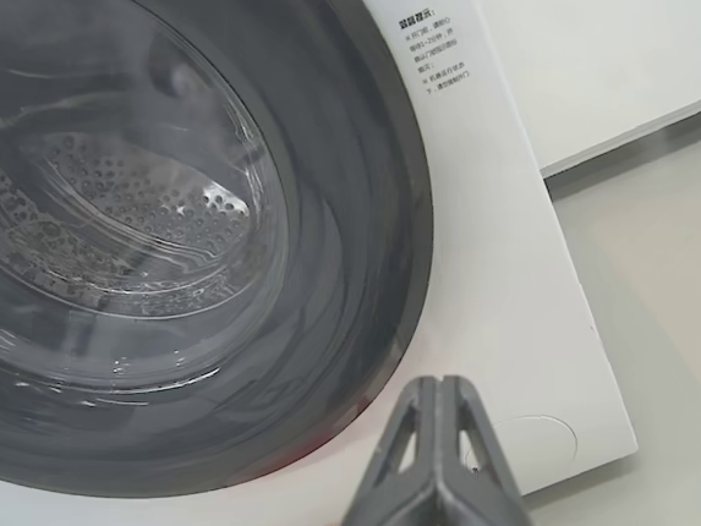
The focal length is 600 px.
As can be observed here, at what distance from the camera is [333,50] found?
37.9cm

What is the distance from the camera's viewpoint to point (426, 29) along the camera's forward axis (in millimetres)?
404

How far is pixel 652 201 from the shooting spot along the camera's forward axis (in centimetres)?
100.5

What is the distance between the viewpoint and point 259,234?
1.568 ft

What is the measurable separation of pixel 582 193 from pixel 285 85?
2.943ft

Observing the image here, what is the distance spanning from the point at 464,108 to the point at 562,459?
351mm

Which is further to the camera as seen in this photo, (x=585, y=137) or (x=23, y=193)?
(x=585, y=137)

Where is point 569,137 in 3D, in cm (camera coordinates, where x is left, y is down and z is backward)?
(-38.2, -22.2, -107.2)

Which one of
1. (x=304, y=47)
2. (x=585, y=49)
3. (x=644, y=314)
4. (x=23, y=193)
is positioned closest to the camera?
(x=304, y=47)

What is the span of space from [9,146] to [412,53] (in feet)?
0.91

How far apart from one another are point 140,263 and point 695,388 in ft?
1.90

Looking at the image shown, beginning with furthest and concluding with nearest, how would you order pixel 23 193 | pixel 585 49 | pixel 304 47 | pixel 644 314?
1. pixel 585 49
2. pixel 644 314
3. pixel 23 193
4. pixel 304 47

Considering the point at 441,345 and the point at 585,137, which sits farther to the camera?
the point at 585,137

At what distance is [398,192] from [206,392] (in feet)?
0.74

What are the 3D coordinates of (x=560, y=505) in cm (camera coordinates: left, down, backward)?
(-22.3, 25.8, -59.5)

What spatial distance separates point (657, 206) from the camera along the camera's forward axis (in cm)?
99.0

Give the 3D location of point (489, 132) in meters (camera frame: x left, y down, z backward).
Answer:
(-0.096, -0.089, -0.431)

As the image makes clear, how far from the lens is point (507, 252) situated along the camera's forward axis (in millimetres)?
467

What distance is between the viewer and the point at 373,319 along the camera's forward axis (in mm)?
454

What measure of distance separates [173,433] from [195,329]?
0.09 m

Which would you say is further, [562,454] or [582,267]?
[582,267]

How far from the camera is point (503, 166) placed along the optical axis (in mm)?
440

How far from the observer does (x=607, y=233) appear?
99.5cm
